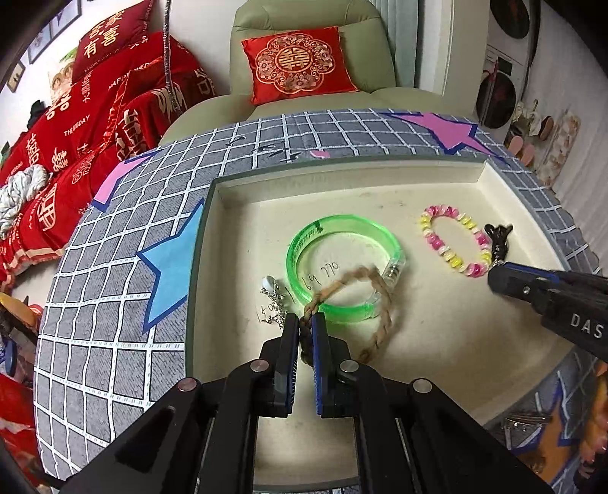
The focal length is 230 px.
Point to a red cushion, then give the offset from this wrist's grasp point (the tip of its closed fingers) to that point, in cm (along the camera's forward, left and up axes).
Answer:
[296,65], offset (52.8, 3.7, 77.0)

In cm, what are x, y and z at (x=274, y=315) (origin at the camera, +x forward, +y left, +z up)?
(14.0, 2.0, -3.4)

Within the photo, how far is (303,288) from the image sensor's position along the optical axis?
142 millimetres

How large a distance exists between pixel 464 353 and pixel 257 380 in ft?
0.416

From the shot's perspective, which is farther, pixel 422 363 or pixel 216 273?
pixel 216 273

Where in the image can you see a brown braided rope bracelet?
[387, 309]

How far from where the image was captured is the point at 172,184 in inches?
9.58

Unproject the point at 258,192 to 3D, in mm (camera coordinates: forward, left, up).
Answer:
(196, 42, 59)

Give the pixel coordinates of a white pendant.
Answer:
(271, 300)

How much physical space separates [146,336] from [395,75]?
131.7cm

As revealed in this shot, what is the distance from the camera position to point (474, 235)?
166 millimetres

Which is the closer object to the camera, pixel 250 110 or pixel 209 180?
pixel 209 180

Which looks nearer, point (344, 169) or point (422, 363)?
point (422, 363)

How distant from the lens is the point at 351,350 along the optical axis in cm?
12.5

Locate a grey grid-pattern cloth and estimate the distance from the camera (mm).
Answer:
[113,322], 143 mm

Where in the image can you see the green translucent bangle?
(334,235)

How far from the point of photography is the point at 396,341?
0.413 feet

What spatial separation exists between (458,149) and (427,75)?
1.012 meters

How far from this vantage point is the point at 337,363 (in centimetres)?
7.8

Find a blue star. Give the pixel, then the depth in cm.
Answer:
[171, 266], 17.2 cm

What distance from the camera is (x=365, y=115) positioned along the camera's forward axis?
32.7 cm

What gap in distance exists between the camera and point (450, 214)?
17.8 cm

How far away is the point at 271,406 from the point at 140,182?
1.128 ft
